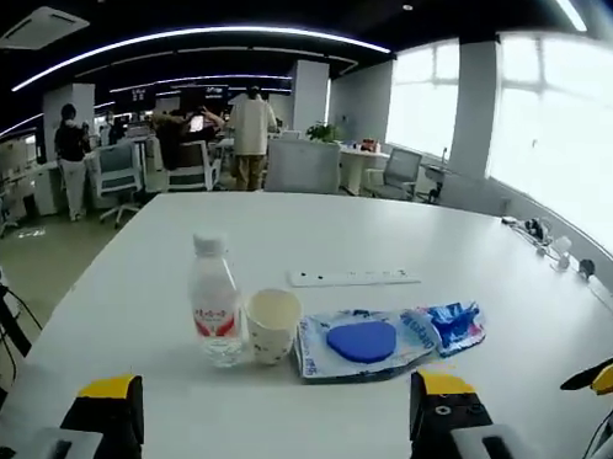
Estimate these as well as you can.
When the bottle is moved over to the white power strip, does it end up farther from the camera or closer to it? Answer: farther
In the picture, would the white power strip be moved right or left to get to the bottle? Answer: left
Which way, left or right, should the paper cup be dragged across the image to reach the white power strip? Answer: right
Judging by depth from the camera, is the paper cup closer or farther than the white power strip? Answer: closer
